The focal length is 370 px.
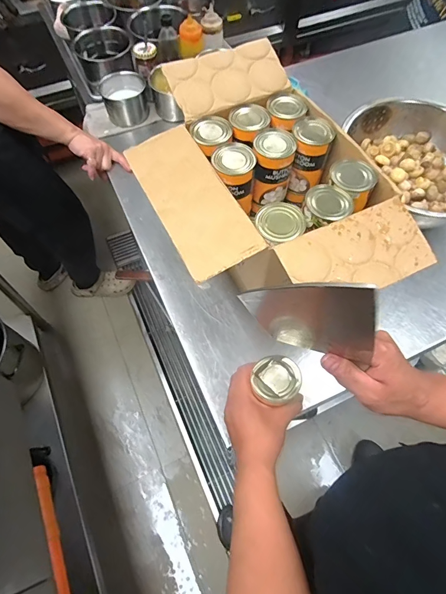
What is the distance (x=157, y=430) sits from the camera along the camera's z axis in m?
1.389

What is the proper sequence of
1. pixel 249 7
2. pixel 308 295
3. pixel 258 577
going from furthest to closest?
pixel 249 7
pixel 308 295
pixel 258 577

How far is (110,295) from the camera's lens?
5.333 feet

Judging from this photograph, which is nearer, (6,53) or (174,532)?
(174,532)

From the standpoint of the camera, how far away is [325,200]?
0.557 meters

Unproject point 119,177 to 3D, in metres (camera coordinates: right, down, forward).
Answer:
(-0.248, -0.287, 0.878)

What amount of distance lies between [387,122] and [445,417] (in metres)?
0.716

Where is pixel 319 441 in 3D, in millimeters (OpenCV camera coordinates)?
(366, 547, 1388)

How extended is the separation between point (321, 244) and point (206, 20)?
2.641ft

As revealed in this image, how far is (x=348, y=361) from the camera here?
0.387 m

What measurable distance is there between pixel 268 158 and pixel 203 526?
3.898 feet

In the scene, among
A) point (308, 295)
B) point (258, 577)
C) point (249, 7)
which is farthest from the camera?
point (249, 7)

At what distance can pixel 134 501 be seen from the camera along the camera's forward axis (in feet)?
4.151

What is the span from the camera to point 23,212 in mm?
1214

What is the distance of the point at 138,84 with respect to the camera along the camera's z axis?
96.3cm

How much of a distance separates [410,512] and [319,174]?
21.32 inches

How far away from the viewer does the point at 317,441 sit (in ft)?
4.565

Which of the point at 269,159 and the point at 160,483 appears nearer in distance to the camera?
the point at 269,159

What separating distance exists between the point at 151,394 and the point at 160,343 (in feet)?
0.732

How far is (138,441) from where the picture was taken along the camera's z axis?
4.468 ft

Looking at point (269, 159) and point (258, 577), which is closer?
point (258, 577)

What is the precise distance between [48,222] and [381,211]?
1135mm

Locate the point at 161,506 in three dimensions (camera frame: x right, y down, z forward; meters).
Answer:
(-0.215, 0.731, 1.276)
